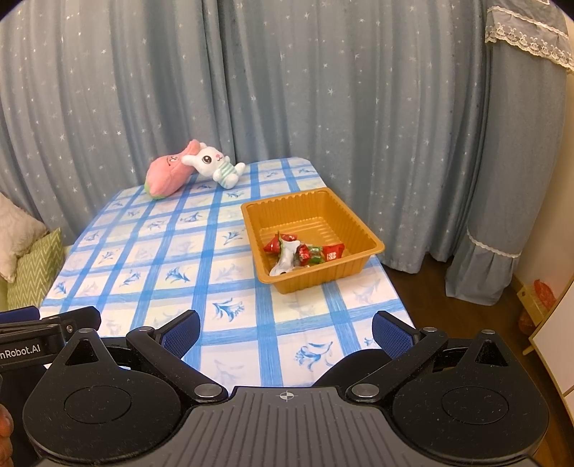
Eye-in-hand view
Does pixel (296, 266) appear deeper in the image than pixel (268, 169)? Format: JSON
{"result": false}
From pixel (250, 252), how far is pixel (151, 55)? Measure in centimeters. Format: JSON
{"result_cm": 86.9}
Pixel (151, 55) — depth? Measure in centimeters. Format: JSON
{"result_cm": 72.7}
